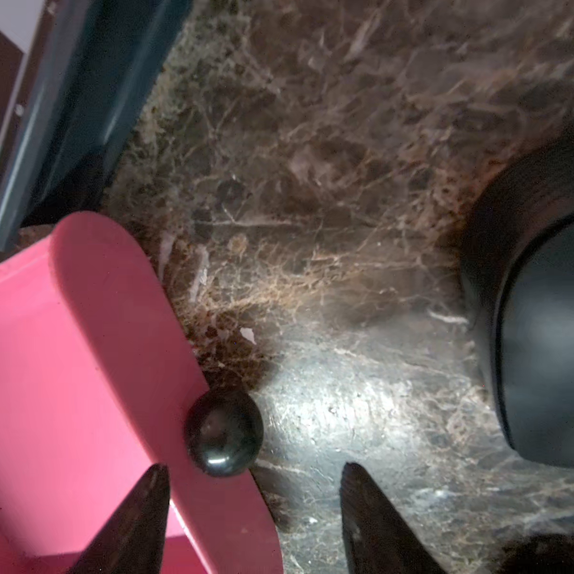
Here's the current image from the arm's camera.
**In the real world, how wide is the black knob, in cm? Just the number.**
3.0

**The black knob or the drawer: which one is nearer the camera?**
black knob

